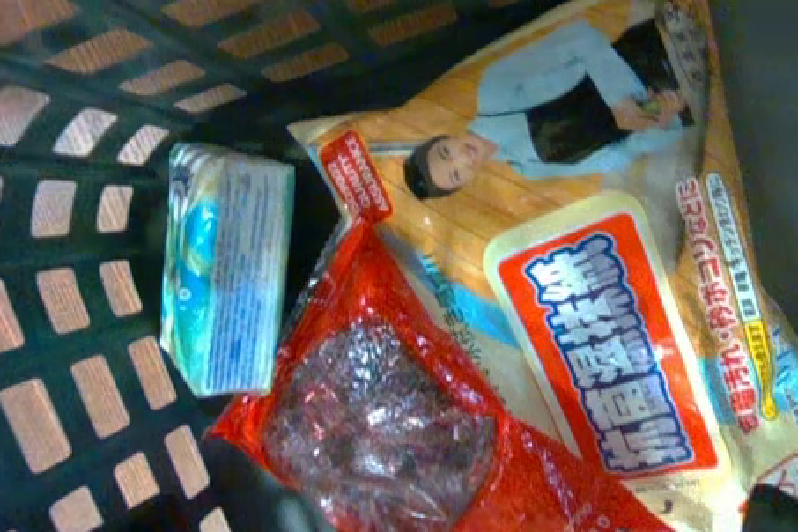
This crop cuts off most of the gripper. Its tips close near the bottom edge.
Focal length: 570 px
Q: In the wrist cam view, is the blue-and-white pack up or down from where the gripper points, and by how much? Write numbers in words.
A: Up by twelve millimetres
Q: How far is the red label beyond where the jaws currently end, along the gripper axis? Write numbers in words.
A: Eighty-four millimetres
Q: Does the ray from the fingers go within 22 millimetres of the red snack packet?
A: No
